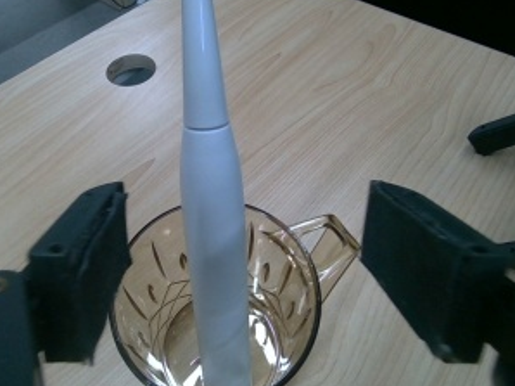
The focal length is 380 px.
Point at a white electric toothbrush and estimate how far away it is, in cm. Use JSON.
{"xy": [209, 203], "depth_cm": 13.1}
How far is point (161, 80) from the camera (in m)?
0.36
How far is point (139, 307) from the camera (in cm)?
16.4
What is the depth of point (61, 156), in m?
0.31
